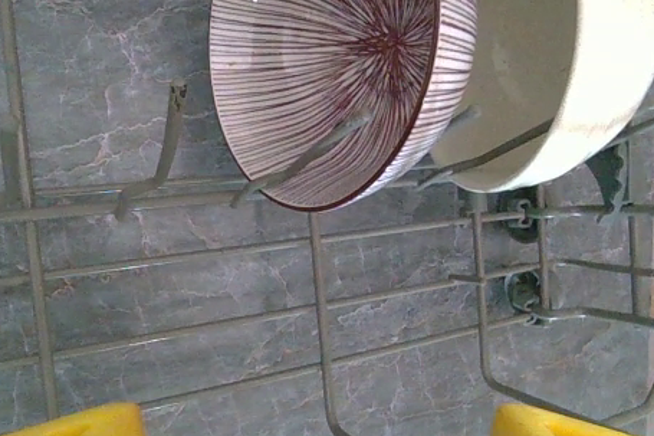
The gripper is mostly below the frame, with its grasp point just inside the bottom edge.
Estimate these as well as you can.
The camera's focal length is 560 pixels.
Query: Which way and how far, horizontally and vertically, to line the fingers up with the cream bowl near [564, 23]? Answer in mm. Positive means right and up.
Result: (95, 46)
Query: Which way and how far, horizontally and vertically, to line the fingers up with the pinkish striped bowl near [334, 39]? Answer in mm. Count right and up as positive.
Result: (6, 40)
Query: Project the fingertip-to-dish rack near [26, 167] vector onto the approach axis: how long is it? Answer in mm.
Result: 142
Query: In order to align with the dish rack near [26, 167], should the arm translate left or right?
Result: left
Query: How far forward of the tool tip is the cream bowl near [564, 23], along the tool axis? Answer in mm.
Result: 159
